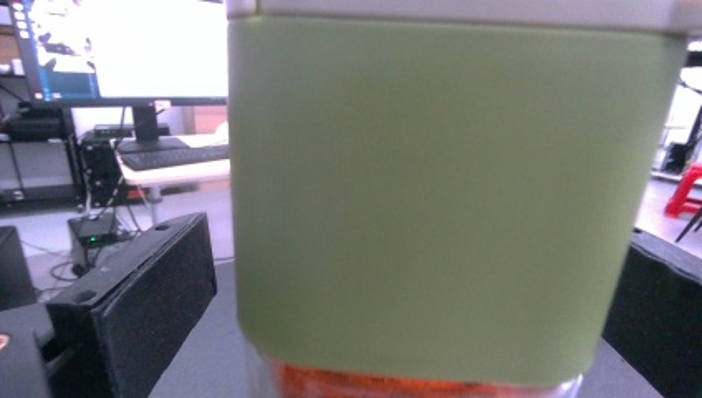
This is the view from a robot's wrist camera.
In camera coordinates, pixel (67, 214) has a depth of 7 feet.
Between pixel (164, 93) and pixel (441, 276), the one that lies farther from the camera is pixel (164, 93).
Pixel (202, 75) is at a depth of 4 feet.
